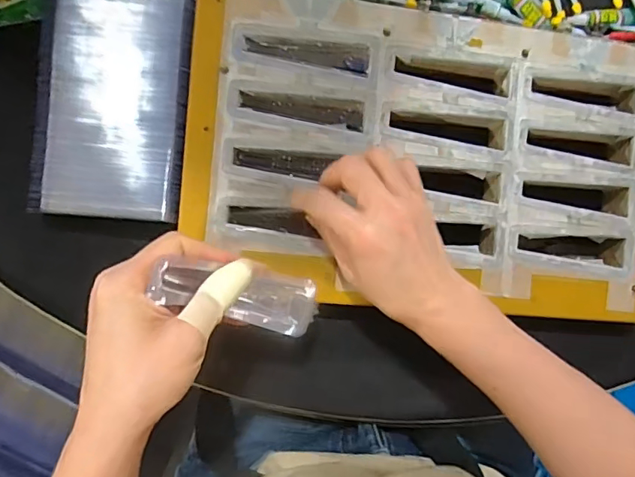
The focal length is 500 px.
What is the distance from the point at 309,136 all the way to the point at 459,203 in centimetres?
12.6

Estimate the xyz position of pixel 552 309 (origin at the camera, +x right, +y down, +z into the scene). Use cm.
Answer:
(18.9, 5.7, 38.8)

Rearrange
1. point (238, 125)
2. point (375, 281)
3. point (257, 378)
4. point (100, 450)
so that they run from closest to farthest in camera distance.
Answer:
point (100, 450)
point (375, 281)
point (238, 125)
point (257, 378)

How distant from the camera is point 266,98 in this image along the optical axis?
0.381 metres

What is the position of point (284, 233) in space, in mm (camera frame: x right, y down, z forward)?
(-24, -4, 377)

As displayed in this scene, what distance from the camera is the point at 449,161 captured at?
15.21 inches

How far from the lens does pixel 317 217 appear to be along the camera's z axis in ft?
1.078

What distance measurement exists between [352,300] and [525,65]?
0.760 ft

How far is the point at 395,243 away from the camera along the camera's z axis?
0.310 m

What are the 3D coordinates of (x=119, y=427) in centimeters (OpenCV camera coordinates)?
(-9.7, 9.4, 26.0)

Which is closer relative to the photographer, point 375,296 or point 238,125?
point 375,296

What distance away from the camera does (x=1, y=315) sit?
1.926 ft

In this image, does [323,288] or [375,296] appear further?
[323,288]

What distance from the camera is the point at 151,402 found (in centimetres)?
26.4

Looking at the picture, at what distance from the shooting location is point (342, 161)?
0.328 meters

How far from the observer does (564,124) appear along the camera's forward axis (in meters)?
0.398

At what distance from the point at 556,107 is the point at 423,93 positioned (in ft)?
0.369

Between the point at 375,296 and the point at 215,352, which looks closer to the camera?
the point at 375,296

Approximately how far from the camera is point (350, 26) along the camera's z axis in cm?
37.8

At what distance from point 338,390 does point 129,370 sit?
0.683ft

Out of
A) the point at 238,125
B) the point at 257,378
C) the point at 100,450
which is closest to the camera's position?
the point at 100,450

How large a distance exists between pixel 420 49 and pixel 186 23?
6.96 inches

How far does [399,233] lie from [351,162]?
0.057 meters
